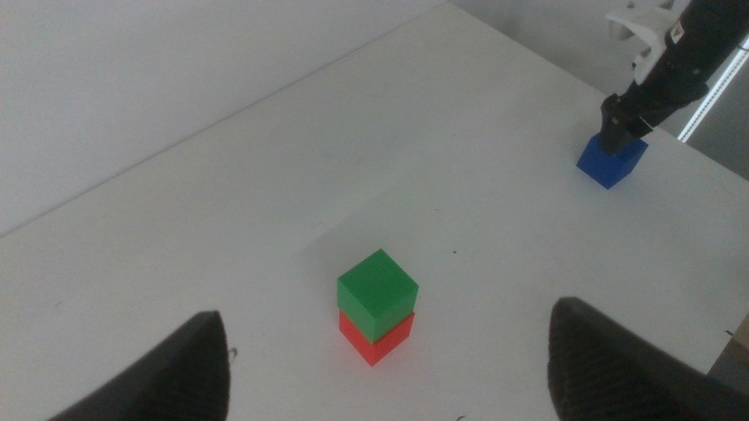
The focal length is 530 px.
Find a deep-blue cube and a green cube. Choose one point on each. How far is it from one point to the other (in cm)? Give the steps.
Deep-blue cube: at (606, 168), depth ~ 63.5 cm
Green cube: at (378, 290), depth ~ 43.1 cm
Difference across the image ~ 29.7 cm
Depth difference = 63.5 - 43.1 = 20.4 cm
Straight-line distance = sqrt(difference across the image**2 + depth difference**2) = sqrt(29.7**2 + 20.4**2) = 36.0 cm
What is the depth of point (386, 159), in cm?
68.6
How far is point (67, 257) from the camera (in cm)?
58.7
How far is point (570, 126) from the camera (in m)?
0.72
